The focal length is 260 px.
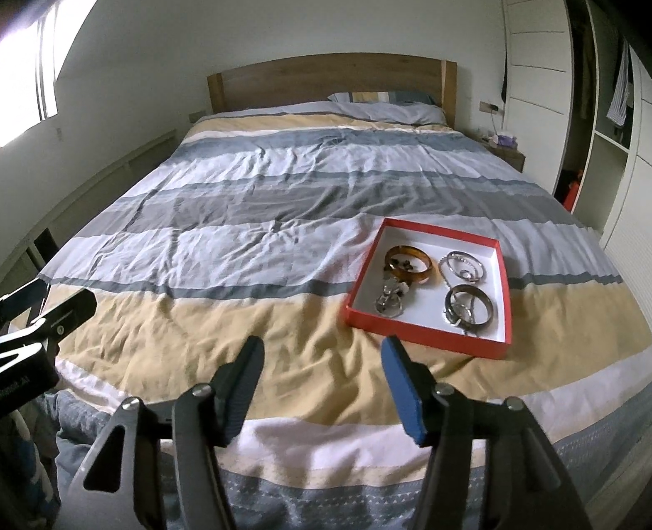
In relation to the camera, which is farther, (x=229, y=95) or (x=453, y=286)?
(x=229, y=95)

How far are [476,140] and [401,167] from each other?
1.388 m

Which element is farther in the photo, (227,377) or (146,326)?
(146,326)

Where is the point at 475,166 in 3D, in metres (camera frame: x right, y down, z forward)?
(0.523, -0.350, 0.735)

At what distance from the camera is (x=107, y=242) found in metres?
0.491

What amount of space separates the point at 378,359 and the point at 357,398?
4.9 centimetres

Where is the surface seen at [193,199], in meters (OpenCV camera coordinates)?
(-0.365, -0.183, 0.624)

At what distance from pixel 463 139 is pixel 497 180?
1.835ft

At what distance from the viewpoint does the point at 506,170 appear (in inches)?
28.02

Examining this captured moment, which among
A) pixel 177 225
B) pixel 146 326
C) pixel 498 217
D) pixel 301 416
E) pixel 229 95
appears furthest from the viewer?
pixel 229 95

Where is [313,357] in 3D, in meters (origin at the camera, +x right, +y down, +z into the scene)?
(-0.014, 0.103, 0.273)

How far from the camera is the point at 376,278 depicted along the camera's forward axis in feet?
1.198

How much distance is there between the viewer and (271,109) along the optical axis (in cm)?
138.7

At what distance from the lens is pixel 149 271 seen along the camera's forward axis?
404 millimetres

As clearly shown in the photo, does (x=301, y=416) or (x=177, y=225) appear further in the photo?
(x=177, y=225)

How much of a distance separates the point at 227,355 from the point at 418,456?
0.231m

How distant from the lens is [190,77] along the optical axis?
143.0cm

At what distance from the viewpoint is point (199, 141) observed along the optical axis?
1203 mm

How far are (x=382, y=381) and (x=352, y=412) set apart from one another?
0.046 meters

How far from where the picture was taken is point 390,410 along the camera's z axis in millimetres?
220

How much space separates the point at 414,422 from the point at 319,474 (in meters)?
0.175

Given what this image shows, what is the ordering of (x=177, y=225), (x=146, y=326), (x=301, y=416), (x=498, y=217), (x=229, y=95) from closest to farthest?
(x=301, y=416)
(x=146, y=326)
(x=498, y=217)
(x=177, y=225)
(x=229, y=95)

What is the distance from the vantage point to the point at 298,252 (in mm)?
420
